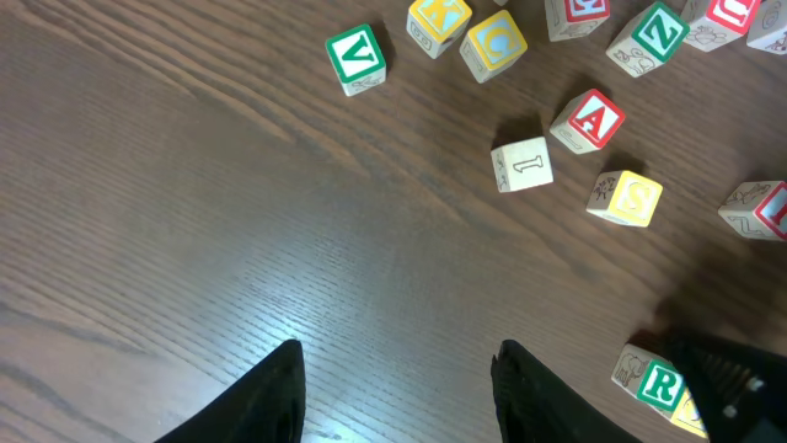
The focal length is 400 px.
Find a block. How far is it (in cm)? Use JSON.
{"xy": [493, 48], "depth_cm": 25.3}
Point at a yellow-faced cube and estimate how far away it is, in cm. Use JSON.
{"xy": [624, 197], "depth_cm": 26.0}
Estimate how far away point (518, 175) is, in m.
0.26
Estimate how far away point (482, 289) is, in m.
0.29
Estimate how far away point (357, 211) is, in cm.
28.5
